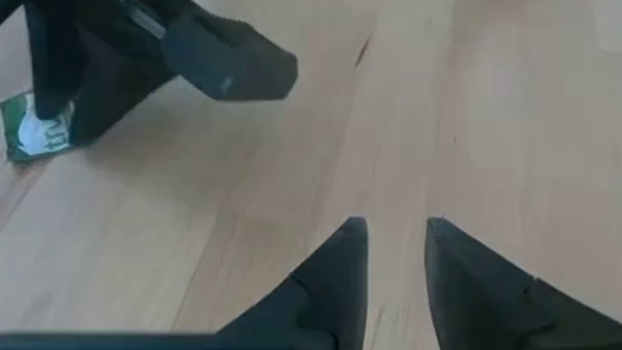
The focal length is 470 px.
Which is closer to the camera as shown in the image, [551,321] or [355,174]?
[551,321]

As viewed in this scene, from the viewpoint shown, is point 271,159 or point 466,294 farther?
point 271,159

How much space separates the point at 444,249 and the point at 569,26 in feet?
0.886

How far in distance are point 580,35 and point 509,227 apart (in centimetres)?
15.8

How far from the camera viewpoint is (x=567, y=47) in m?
0.281

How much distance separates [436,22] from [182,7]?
175mm

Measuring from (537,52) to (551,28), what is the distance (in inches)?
1.12

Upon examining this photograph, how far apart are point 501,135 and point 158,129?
0.603 feet

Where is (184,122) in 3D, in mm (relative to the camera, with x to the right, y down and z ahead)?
(-67, -29, 260)

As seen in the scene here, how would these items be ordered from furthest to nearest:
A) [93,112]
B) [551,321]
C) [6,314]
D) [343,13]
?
[343,13], [93,112], [6,314], [551,321]

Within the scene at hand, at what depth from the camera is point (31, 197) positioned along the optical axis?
23.8cm

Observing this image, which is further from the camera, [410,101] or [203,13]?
[410,101]

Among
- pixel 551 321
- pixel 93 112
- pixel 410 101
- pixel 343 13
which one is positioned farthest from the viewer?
pixel 343 13

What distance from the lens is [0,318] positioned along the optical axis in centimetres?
20.4

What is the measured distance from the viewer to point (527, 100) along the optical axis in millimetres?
257

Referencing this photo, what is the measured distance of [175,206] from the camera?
0.231m

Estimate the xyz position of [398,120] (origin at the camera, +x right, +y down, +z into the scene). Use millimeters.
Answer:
(48, -30, 254)

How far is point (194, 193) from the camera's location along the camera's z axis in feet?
0.769

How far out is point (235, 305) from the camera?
201 mm

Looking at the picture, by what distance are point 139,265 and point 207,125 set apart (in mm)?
83

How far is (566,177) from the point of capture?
228mm

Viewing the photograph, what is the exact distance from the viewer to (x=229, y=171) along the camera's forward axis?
0.241m

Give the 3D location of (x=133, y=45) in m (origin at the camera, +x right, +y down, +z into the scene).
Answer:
(-0.076, -0.056, 0.210)
